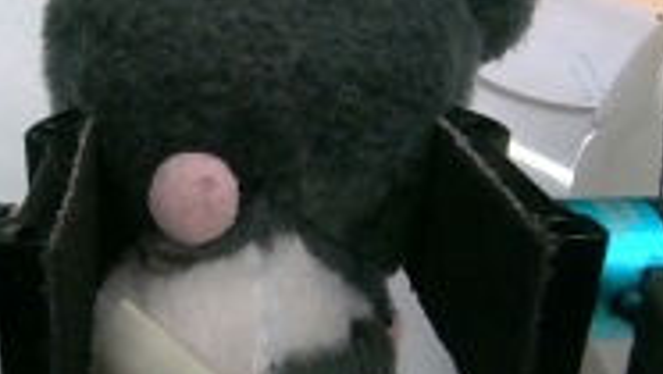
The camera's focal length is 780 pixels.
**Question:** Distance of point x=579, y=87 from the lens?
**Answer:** 253 mm

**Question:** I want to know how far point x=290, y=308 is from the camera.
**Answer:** 83 mm

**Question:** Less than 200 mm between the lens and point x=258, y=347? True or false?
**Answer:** True

